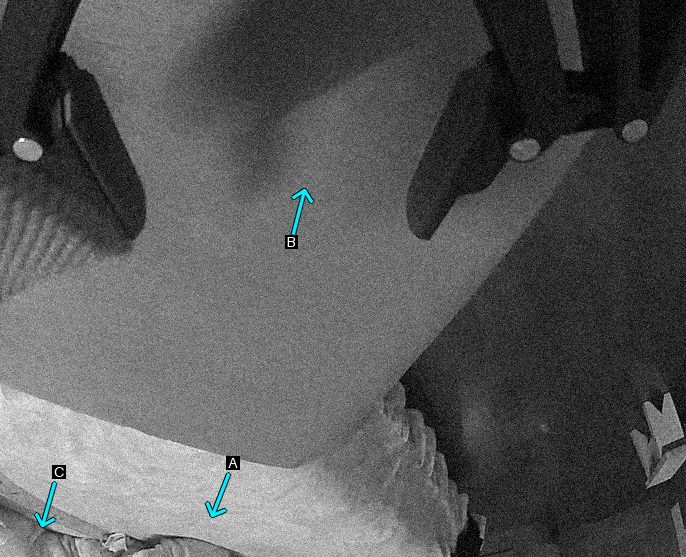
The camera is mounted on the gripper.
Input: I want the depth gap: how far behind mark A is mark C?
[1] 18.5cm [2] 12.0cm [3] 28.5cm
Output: 1
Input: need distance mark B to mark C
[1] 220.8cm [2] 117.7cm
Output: 2
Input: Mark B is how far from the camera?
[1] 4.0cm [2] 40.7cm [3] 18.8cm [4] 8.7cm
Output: 3
